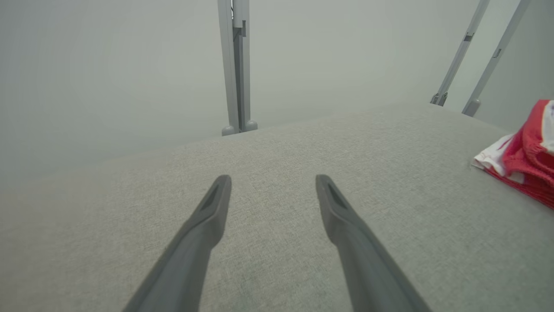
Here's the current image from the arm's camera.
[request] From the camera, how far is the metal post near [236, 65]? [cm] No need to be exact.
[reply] about 55 cm
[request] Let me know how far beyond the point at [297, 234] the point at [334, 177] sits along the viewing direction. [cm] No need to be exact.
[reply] about 6 cm
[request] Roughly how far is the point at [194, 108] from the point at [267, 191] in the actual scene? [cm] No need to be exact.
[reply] about 42 cm
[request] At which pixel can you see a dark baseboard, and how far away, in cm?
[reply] can't see any dark baseboard
